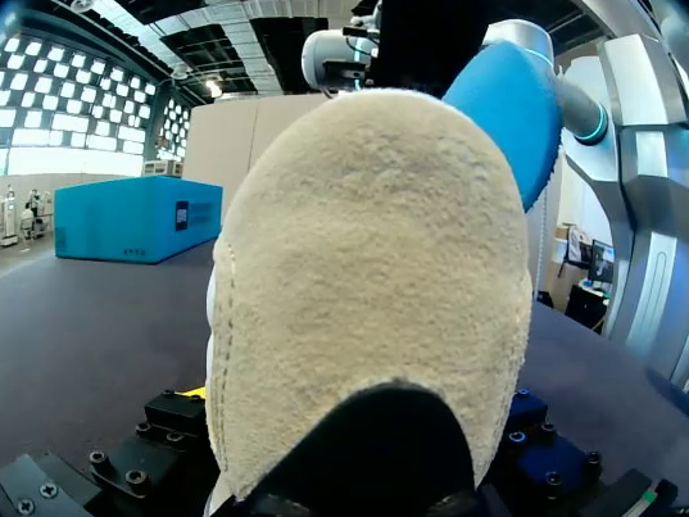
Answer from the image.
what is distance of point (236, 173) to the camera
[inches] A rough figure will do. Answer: about 90 in
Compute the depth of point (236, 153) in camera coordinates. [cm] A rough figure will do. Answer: about 226 cm
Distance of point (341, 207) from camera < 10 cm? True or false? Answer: true
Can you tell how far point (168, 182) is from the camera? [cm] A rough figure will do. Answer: about 37 cm
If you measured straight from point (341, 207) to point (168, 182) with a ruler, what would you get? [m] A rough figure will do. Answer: about 0.45 m
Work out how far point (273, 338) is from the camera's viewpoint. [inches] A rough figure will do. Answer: about 2 in
